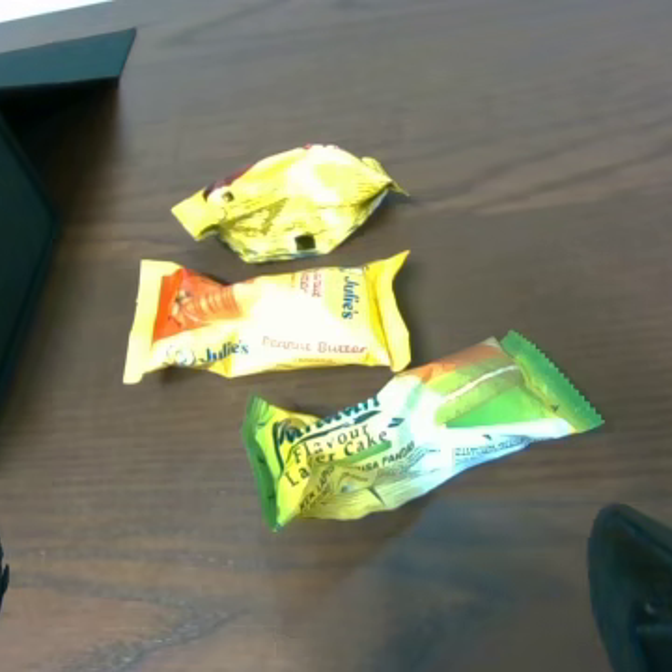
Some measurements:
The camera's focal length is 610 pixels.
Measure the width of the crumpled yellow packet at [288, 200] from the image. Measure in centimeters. 5.2 centimeters
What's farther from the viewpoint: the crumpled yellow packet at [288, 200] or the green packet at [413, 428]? The crumpled yellow packet
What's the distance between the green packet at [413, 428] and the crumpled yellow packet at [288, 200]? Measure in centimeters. 13.7 centimeters
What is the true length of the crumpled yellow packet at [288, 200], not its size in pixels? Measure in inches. 3.4 inches
